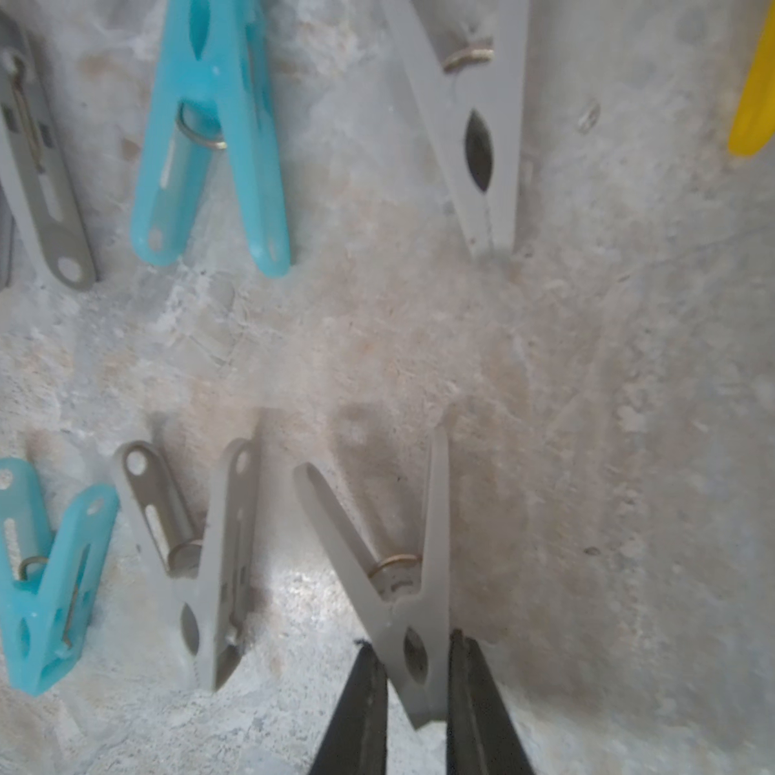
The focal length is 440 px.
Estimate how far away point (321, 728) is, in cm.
11.1
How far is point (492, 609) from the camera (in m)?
0.097
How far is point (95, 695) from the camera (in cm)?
12.4
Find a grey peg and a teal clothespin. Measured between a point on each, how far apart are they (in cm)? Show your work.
Grey peg: pixel (402, 628), depth ≈ 8.3 cm
Teal clothespin: pixel (212, 111), depth ≈ 8.3 cm
Difference across the image ≈ 9.9 cm
Depth difference = 8.3 - 8.3 = 0.0 cm
Distance = √(difference across the image² + depth difference²) = √(9.9² + 0.0²) = 9.9 cm
